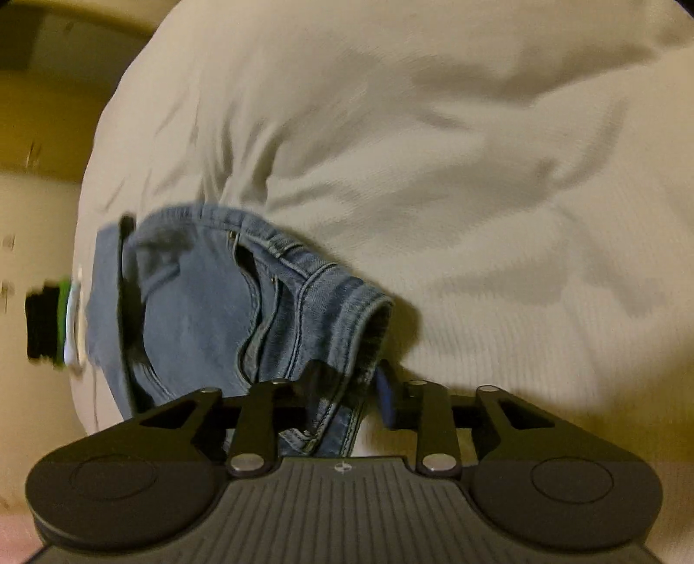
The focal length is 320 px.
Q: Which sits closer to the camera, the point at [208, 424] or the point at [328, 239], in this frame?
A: The point at [208, 424]
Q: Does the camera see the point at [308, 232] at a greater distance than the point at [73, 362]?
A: No
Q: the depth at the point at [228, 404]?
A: 90 mm
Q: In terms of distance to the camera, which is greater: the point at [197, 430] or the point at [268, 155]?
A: The point at [268, 155]
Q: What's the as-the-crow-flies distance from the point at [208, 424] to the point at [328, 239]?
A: 131 mm
